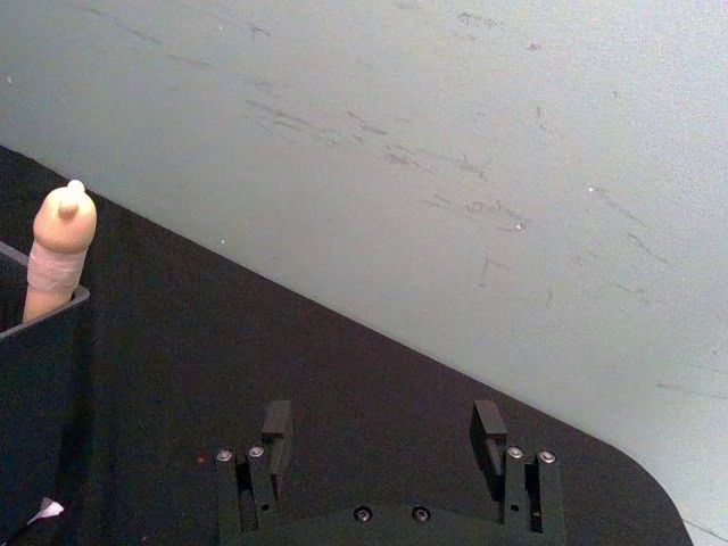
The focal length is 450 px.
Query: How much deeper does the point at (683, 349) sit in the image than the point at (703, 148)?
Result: ~5.6 cm
